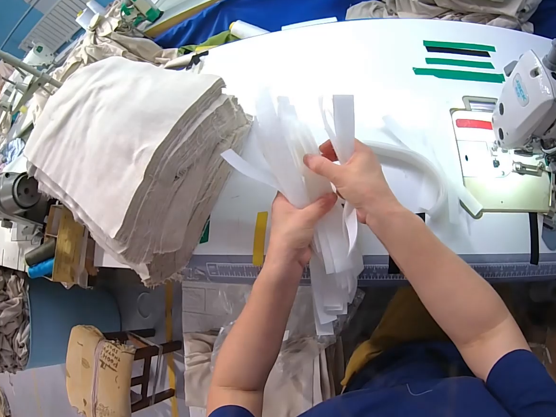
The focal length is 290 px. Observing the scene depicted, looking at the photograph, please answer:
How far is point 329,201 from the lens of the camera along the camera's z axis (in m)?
0.37

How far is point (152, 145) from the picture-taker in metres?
0.34

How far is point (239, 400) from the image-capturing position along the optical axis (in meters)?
0.31

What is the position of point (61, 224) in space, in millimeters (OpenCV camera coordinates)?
(-489, 20, 528)

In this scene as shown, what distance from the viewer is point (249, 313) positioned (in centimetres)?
34.7

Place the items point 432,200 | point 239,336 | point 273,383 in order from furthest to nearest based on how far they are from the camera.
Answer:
point 273,383
point 432,200
point 239,336

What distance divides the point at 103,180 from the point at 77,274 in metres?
0.36

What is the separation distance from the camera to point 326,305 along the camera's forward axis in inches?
15.23

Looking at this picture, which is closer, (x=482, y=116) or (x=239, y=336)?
(x=239, y=336)

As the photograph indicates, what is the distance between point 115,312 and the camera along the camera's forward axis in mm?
1305

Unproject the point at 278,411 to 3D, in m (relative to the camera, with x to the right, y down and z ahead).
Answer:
(-0.001, 0.517, 0.620)

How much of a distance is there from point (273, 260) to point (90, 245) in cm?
48.7

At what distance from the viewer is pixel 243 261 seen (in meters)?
0.46

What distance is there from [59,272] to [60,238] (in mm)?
80

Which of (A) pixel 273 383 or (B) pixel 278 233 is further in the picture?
(A) pixel 273 383

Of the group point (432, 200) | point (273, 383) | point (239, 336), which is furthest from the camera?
point (273, 383)

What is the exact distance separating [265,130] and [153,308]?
1.26 meters

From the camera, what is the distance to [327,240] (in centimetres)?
36.4

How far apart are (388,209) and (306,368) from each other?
51.0 centimetres

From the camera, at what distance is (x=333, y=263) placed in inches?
14.16

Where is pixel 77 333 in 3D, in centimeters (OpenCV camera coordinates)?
(-73.3, 42.2, 80.1)

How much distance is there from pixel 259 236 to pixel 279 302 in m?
0.14
